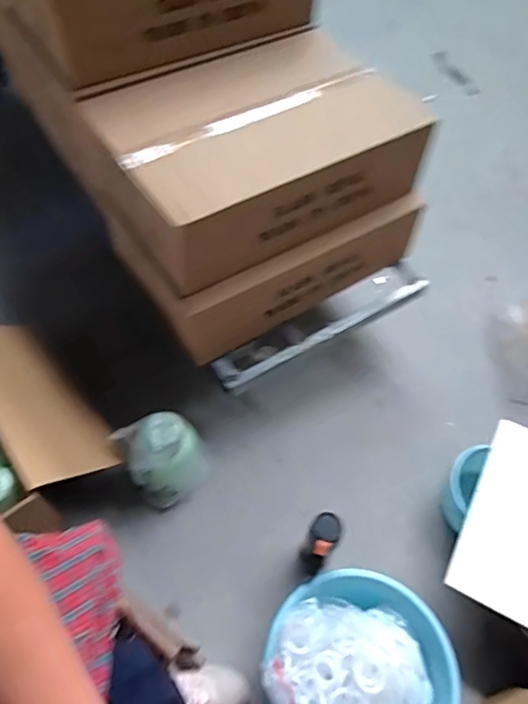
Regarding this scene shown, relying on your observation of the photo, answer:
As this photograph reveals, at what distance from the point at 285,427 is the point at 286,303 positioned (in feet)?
1.14

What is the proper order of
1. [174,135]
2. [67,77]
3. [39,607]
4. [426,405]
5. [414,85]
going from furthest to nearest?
[414,85], [426,405], [67,77], [174,135], [39,607]

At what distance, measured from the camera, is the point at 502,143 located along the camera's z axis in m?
2.06

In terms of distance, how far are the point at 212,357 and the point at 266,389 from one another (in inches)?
9.54

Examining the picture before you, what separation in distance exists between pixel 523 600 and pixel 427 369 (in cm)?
61.6

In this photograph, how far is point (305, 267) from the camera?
1157mm

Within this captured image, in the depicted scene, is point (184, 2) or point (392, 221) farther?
point (392, 221)

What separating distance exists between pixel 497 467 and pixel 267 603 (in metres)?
0.60

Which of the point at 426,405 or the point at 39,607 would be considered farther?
the point at 426,405

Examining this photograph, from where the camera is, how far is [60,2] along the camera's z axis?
3.102 feet

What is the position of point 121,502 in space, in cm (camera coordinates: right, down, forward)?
(-32.6, 34.2, 126.5)

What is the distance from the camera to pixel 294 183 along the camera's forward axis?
1.02 m

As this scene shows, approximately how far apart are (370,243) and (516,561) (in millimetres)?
733

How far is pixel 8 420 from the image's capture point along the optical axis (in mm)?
1230

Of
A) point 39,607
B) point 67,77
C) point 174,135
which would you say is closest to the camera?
point 39,607

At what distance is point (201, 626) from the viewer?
1217 millimetres

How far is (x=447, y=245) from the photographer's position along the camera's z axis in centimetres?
216.3

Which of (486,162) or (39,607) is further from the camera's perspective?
(486,162)

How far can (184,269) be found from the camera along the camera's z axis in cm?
101.4

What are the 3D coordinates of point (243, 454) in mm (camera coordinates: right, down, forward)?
(-50, 253, 1377)

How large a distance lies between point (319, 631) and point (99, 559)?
0.59m

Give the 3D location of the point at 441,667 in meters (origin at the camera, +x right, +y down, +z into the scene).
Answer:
(0.342, 0.608, 1.091)

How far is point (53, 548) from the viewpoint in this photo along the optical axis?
1.905 ft
